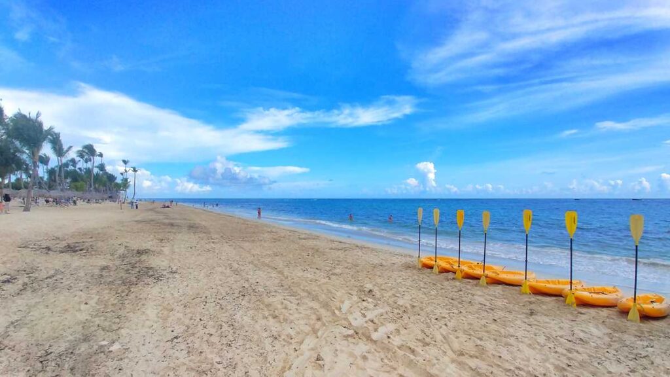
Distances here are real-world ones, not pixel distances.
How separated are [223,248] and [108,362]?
8852 mm

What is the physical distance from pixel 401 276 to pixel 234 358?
5.59m

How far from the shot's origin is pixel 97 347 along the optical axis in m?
4.22

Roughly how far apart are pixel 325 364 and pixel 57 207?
149 ft

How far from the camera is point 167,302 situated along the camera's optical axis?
19.6 ft

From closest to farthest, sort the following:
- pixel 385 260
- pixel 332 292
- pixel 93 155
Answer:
pixel 332 292
pixel 385 260
pixel 93 155

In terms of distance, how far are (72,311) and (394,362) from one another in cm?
515

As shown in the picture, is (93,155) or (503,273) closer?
(503,273)

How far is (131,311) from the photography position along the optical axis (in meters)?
5.44

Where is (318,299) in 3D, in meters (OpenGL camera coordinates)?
(-0.32, -2.19, -6.50)

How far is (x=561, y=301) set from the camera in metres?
6.84

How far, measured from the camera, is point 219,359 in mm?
4039

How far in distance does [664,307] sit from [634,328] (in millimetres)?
974

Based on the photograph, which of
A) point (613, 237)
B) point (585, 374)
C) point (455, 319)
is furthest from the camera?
point (613, 237)

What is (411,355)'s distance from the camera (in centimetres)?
426

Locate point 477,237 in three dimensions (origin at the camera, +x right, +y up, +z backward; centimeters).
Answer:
(892, -305, -2064)

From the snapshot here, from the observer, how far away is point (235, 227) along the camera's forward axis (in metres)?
22.2

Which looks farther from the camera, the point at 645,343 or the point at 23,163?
the point at 23,163

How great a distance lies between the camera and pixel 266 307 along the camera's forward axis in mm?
5898

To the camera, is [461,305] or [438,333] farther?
[461,305]

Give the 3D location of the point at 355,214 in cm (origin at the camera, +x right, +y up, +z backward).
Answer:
(335, -420, -5359)

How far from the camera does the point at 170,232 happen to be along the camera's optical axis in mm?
16875

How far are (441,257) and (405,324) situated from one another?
6.07m
